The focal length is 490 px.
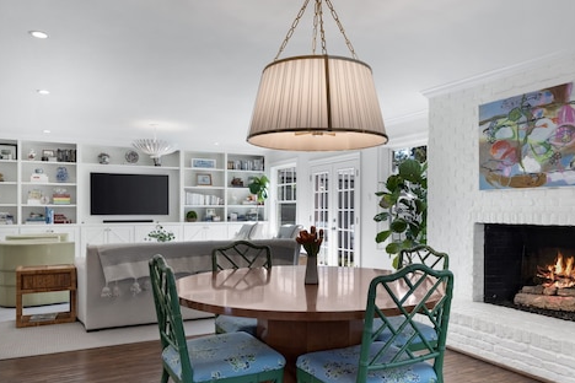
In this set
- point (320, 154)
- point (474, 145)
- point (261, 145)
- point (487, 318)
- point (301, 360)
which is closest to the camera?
point (301, 360)

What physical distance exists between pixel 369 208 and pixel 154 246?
3.10 meters

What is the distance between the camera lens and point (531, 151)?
3791 mm

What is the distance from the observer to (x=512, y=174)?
393cm

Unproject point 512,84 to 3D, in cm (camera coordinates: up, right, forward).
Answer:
(89, 187, 402)

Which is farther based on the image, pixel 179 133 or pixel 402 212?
pixel 179 133

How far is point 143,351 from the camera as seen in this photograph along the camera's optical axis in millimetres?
3799

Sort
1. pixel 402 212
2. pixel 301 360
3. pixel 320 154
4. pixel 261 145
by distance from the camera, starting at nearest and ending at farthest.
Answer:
1. pixel 301 360
2. pixel 261 145
3. pixel 402 212
4. pixel 320 154

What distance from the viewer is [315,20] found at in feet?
10.1

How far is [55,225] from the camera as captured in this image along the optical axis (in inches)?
326

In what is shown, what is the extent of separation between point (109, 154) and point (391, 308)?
26.7 ft

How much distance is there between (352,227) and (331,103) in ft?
16.2

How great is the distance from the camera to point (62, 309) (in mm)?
5293

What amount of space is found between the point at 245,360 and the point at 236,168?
7989 millimetres

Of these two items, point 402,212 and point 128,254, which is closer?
point 128,254

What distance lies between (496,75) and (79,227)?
23.0ft

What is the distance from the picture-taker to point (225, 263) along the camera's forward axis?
4.79m

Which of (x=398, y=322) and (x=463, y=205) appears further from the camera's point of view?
(x=463, y=205)

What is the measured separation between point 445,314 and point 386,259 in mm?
4299

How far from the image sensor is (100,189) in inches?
346

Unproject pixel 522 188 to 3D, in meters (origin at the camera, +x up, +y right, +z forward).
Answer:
(0.03, 1.90, 3.86)

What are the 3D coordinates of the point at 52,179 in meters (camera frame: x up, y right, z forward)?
(0.19, -4.00, 8.63)

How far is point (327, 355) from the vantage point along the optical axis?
7.06 ft
